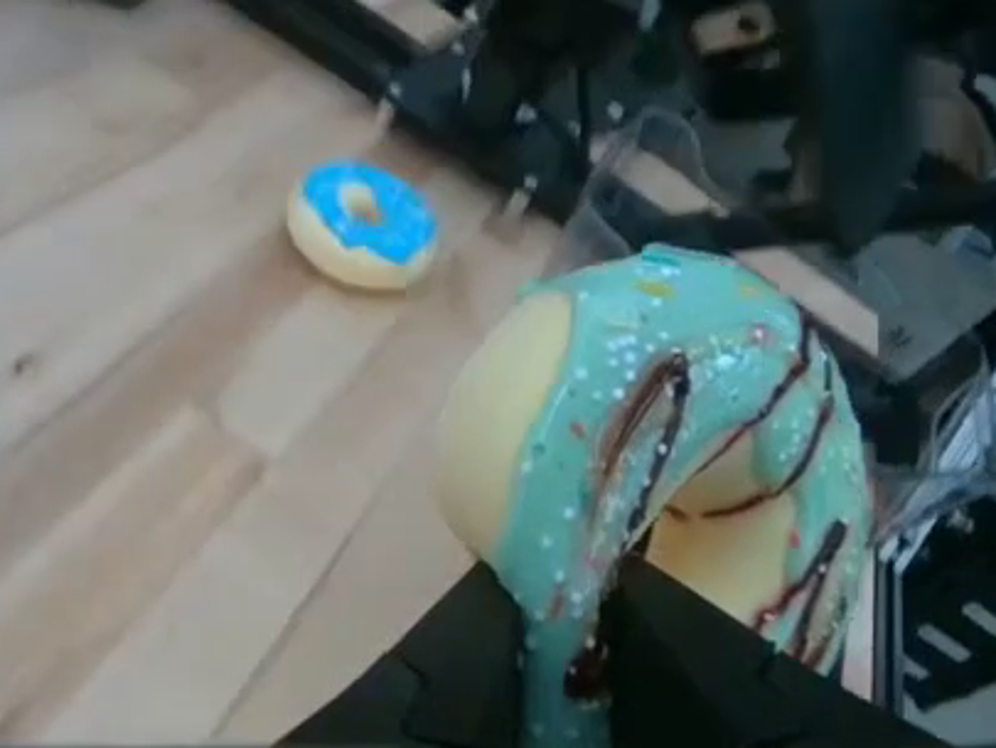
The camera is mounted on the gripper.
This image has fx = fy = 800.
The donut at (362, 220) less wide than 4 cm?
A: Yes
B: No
B
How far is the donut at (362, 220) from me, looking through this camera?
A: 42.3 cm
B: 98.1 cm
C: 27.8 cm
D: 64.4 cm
A
